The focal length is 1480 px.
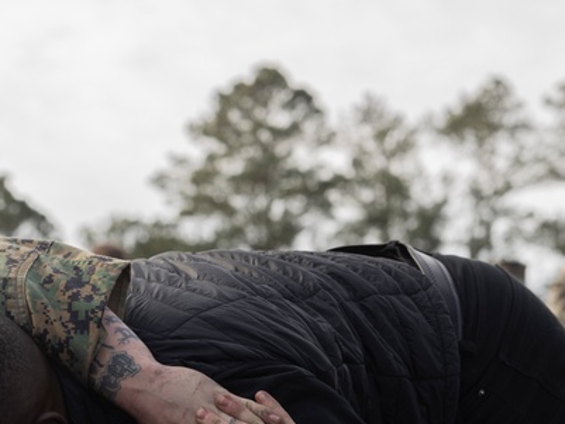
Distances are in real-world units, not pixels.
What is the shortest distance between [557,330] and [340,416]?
0.95 m

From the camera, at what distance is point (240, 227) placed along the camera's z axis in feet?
101

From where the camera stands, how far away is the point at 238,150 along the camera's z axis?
31.7 metres

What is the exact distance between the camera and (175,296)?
3.06 meters

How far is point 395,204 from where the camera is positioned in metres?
31.1

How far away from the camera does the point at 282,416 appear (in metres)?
2.74

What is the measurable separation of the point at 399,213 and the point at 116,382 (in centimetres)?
2819

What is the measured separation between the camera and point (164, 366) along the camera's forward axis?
9.24 feet

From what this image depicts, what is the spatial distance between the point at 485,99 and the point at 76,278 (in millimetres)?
28680

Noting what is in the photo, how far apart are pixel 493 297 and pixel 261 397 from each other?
933 mm

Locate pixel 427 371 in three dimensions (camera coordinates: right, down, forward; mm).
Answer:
(312, 343, 3194)

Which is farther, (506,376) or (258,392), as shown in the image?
(506,376)

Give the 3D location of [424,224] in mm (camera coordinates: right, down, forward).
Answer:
(2911, 270, 30638)

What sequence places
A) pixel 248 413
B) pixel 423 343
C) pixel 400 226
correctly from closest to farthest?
pixel 248 413, pixel 423 343, pixel 400 226

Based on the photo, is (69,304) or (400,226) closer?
(69,304)

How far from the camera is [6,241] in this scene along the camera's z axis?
311 centimetres

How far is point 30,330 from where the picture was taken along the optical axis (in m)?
2.88

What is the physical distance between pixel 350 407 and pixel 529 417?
2.25ft

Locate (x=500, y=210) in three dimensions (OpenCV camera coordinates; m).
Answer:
(4.43, -0.01, 30.46)

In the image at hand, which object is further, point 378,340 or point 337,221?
point 337,221

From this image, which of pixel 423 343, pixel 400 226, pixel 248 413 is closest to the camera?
pixel 248 413

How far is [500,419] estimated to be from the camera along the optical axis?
3393 millimetres

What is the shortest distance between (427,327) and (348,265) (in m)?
0.24
